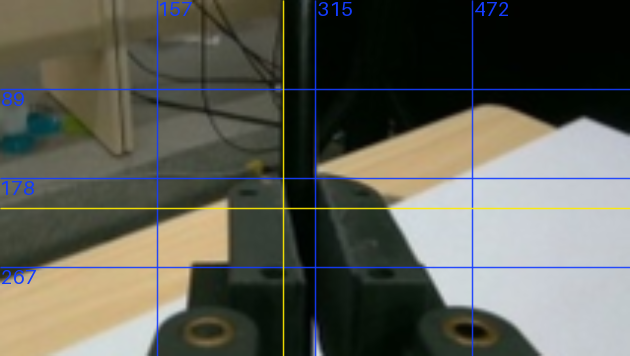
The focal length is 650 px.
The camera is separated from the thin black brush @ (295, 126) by 10 centimeters.
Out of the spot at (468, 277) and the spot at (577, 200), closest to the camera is the spot at (468, 277).
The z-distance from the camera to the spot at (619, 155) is 60 centimeters.
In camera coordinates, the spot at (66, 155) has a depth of 177 centimeters.
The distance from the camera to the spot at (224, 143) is 190 centimeters.
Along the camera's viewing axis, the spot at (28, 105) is 192 centimeters out.
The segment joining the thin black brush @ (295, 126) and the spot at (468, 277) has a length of 36 centimeters.
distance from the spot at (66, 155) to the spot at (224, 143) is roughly 45 centimeters
